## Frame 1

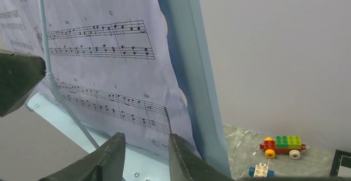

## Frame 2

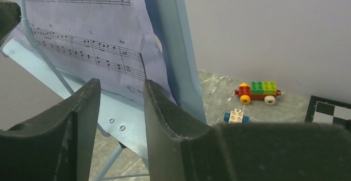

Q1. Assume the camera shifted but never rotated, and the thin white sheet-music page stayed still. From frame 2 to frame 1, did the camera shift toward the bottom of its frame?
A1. no

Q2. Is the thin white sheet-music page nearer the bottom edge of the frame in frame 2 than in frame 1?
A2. no

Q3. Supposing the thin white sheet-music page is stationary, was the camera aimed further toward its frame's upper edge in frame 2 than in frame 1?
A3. no

